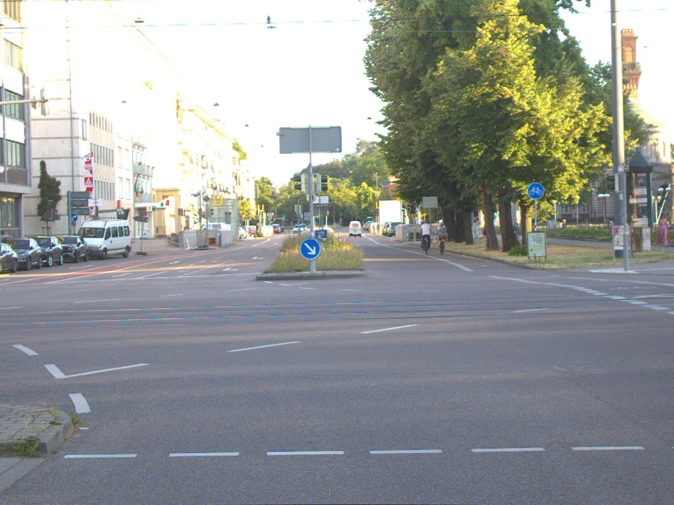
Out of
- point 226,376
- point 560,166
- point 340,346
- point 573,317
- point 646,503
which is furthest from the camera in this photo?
point 560,166

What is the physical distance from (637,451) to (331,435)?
2276 mm

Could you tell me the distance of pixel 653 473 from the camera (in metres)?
9.18

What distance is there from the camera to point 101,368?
629 inches

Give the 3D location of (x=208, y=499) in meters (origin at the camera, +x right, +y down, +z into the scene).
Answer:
(-0.74, 1.43, 8.38)

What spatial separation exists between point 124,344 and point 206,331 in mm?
2252

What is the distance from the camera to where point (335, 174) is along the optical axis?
46.2 meters

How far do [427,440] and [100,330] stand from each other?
36.2 feet

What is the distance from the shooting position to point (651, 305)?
79.1 ft

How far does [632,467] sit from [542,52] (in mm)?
50458

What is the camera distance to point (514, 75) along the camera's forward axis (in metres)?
58.2

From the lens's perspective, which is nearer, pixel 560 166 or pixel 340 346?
pixel 340 346

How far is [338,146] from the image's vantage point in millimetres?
46159

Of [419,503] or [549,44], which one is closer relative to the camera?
[419,503]

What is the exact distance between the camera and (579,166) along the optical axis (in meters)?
57.1

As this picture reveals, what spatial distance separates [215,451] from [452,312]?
45.9 ft

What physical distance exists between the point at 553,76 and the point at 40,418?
59934mm

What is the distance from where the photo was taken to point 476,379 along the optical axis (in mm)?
14520

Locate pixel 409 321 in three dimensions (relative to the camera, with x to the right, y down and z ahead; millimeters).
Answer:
(1093, 1035, 21830)

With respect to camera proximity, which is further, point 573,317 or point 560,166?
point 560,166

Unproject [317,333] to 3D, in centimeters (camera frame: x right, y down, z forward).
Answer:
(-26, 111, 1982)

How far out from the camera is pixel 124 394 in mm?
13590

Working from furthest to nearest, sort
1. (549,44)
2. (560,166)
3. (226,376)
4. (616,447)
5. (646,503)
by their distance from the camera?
(549,44) → (560,166) → (226,376) → (616,447) → (646,503)
